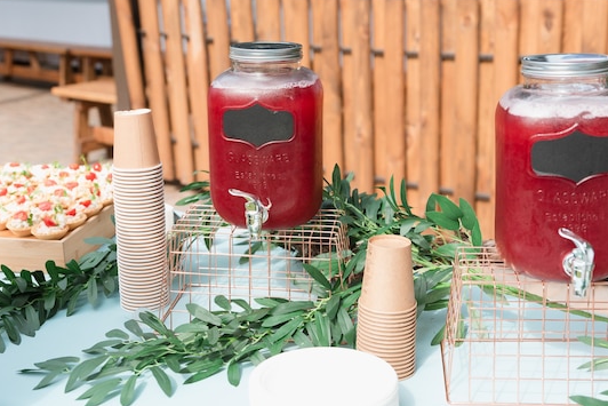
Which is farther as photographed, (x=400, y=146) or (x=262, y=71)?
(x=400, y=146)

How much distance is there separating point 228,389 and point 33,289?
0.48m

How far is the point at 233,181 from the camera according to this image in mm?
1297

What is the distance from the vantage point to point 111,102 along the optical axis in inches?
213

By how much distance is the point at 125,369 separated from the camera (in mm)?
1246

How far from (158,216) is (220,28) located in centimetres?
321

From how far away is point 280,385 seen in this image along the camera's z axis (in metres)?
1.13

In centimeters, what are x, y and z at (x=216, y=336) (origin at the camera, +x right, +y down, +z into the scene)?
(-13, 20, 127)

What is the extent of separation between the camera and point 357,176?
4256 millimetres

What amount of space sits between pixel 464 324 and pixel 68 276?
72 centimetres

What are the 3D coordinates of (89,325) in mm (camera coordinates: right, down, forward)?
(-368, 210, 1423)

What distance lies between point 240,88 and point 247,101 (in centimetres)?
2

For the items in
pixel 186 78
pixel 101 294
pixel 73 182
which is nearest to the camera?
pixel 101 294

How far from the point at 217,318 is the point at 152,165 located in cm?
28

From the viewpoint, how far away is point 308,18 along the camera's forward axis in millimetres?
4152

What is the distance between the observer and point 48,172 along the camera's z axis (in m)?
2.06

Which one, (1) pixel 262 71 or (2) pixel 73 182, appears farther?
(2) pixel 73 182

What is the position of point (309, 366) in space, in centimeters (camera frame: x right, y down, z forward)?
(1, 23, 118)

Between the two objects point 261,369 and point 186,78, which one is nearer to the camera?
point 261,369

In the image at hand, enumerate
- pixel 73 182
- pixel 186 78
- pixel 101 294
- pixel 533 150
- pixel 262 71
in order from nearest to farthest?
pixel 533 150 → pixel 262 71 → pixel 101 294 → pixel 73 182 → pixel 186 78

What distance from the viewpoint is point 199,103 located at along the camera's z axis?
468 centimetres

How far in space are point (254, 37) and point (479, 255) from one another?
3.27 metres

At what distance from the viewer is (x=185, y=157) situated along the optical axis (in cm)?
489
